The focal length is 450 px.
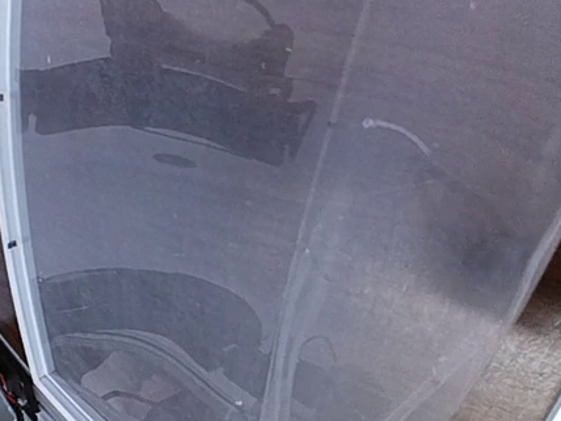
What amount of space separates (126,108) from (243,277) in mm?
84

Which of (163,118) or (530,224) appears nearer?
(530,224)

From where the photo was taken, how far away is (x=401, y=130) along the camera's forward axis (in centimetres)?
11.1

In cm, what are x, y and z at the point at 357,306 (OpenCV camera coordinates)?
(2.4, 2.9, 13.3)

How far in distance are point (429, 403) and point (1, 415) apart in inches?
26.58

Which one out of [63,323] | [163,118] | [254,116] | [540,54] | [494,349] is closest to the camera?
[540,54]

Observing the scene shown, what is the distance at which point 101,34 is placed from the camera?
0.173m

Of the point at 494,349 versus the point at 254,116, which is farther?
the point at 254,116

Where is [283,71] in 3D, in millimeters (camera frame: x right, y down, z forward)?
(1, -40, 126)

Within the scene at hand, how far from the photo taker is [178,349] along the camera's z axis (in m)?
0.196

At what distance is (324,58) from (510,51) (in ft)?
0.165

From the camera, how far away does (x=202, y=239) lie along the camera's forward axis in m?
0.166

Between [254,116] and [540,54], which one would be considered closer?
[540,54]

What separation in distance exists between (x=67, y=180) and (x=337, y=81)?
0.165 m

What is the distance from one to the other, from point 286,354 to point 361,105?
0.092 meters

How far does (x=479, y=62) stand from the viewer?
0.309ft

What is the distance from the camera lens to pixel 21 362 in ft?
1.268

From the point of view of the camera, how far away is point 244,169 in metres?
0.144

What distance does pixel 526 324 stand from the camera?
0.102 meters

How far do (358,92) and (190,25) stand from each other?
6.7 cm

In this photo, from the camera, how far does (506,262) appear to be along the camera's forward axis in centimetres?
10.3

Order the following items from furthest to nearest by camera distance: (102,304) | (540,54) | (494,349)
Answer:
1. (102,304)
2. (494,349)
3. (540,54)

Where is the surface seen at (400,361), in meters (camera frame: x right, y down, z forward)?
(0.037, 0.046, 0.129)
